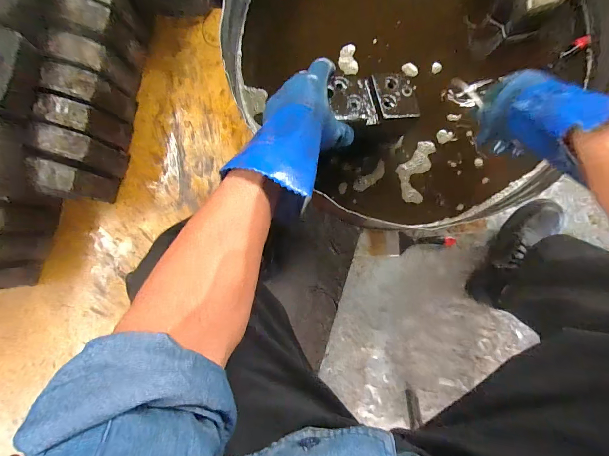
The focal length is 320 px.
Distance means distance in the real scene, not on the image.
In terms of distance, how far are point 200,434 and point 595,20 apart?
742 millimetres

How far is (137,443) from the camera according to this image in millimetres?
180

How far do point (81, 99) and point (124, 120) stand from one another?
12.4 cm

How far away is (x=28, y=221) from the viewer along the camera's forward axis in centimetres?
85.1

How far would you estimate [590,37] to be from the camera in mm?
497

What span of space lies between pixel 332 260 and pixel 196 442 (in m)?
0.648

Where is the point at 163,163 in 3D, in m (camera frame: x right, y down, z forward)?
(-0.397, -0.181, 0.893)

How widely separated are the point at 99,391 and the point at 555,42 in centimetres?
77.7

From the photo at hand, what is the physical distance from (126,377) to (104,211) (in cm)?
84.2

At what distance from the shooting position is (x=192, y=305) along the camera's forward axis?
24.2 centimetres

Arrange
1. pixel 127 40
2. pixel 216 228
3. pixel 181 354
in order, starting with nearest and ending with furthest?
1. pixel 181 354
2. pixel 216 228
3. pixel 127 40

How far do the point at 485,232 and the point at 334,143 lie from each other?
0.572 m

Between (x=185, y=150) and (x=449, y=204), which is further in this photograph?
(x=185, y=150)

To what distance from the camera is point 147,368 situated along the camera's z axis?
0.669 feet

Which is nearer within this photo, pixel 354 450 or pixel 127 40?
pixel 354 450

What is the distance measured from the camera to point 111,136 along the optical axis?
2.651 ft

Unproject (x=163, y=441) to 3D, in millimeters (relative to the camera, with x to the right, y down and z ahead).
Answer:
(-82, 125, 185)

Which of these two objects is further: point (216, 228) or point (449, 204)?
point (449, 204)

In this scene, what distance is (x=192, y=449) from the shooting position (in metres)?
0.189

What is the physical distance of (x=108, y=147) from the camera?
0.795 meters

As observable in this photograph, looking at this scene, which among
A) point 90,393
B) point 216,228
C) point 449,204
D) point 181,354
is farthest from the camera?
point 449,204

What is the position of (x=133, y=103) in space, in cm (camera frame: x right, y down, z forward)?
(-47.8, -35.0, 88.8)

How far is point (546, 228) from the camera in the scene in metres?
0.683
